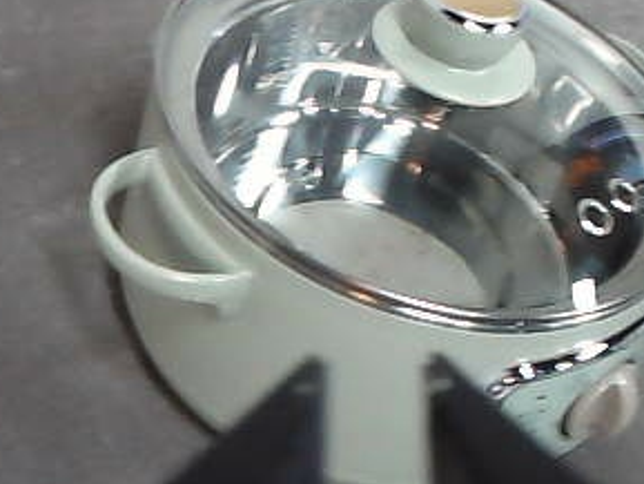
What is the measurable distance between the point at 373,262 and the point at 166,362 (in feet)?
0.476

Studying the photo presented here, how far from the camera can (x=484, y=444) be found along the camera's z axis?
4.08 inches

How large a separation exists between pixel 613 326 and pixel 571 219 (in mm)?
136

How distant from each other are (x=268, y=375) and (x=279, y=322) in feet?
0.100

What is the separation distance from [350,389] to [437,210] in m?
0.204

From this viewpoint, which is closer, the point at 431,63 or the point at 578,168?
the point at 431,63

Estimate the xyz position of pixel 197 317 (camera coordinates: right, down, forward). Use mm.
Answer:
(-47, 29, 391)

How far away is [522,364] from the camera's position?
0.362m

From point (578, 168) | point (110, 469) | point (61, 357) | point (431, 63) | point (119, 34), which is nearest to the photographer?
point (431, 63)

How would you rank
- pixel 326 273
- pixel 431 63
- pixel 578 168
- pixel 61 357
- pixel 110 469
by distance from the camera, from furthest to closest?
pixel 578 168
pixel 61 357
pixel 110 469
pixel 431 63
pixel 326 273

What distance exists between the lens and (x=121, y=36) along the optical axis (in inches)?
24.78

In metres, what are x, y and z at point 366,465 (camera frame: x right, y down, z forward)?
(0.018, 0.087, 0.403)

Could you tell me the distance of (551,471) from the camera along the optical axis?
0.098 m

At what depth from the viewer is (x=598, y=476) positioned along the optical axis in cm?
48.5

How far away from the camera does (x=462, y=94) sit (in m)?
0.382

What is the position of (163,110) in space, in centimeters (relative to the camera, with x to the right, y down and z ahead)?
(-5.9, -4.9, 38.0)

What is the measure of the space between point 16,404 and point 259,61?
187 millimetres

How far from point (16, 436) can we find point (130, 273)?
123 millimetres

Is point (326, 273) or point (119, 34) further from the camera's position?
point (119, 34)

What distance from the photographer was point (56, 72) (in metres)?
0.593

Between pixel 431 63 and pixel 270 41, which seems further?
pixel 270 41

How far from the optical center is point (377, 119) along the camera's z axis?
52.9 centimetres

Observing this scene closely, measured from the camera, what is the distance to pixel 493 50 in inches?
15.07
